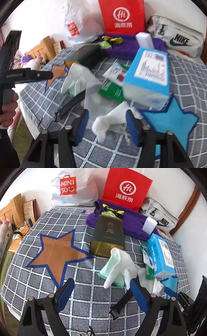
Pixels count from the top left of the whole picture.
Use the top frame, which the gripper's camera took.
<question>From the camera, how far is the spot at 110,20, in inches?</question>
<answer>Around 14.7 inches</answer>
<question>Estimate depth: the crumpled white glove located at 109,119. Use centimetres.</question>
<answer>Around 14.2 centimetres</answer>
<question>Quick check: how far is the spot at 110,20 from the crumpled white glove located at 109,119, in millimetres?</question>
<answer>Around 480 millimetres</answer>
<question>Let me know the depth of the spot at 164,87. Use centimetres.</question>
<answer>Around 11.9 centimetres</answer>
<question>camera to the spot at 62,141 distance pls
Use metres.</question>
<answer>Around 0.052 metres</answer>
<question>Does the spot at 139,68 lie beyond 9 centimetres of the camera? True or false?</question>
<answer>True</answer>
